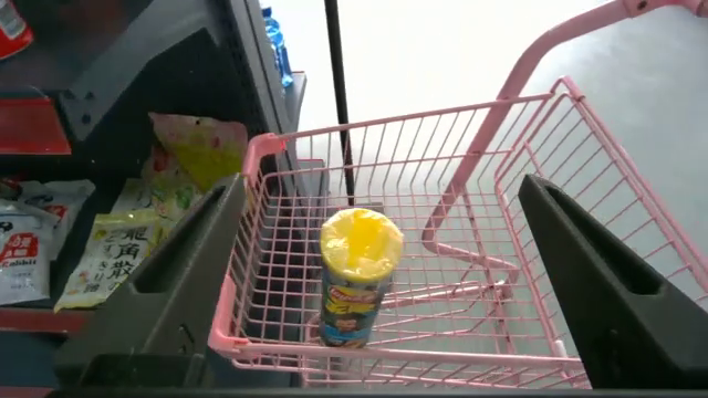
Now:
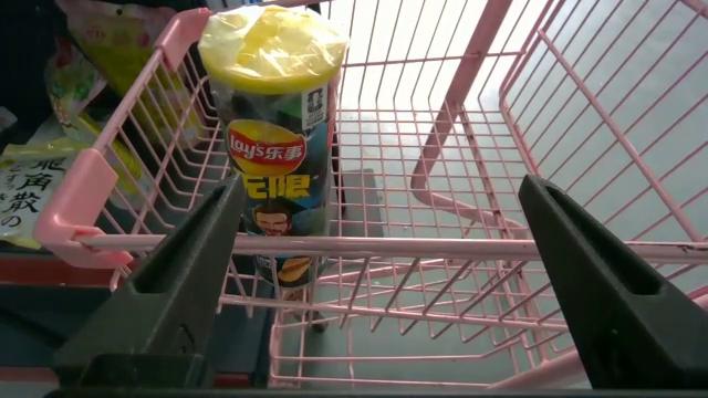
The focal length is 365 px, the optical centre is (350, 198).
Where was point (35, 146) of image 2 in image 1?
[119, 216]
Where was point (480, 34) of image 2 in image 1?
[480, 140]
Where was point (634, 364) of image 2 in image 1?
on the gripper
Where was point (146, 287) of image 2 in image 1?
on the gripper
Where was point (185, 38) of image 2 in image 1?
[258, 156]
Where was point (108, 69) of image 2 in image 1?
[183, 160]
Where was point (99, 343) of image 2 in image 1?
on the gripper
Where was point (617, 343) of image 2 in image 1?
on the gripper
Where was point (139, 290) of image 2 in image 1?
on the gripper
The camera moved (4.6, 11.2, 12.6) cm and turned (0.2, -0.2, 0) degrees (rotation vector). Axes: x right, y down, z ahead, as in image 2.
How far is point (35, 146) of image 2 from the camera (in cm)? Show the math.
Same point in image 1: (119, 216)
Lens distortion: small
With the camera's turn undone = (119, 216) rotated by (-0.2, 0.2, 0) degrees = (121, 217)
Parallax in x = 121 - 35 = 86 px
Pixels from centre = 121 - 350 = -229 px
Depth = (focal length · move right - pixels from centre · move ahead) / parallax = (365 · 4.6 - (-229) · 12.6) / 86 = (1679 - (-2885.4)) / 86 = 4564.4 / 86 = 53.1 cm
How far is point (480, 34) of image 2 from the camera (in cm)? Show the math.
Same point in image 1: (480, 140)
Lens distortion: small
With the camera's turn undone = (480, 140) rotated by (-0.2, 0.2, 0) degrees = (481, 141)
Parallax in y = 141 - 34 = 107 px
Pixels from centre = 141 - 198 = -57 px
Depth = (focal length · move down - pixels from centre · move ahead) / parallax = (365 · 11.2 - (-57) · 12.6) / 107 = (4088 - (-718.2)) / 107 = 4806.2 / 107 = 44.9 cm
